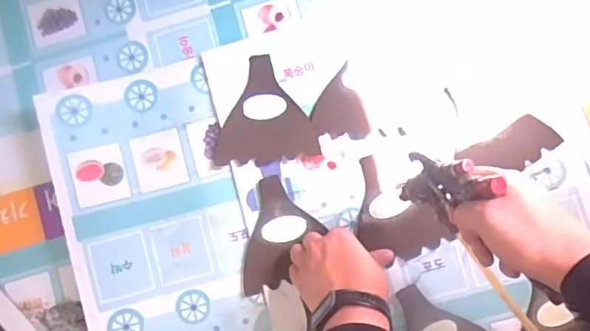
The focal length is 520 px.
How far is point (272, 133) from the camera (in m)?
0.59
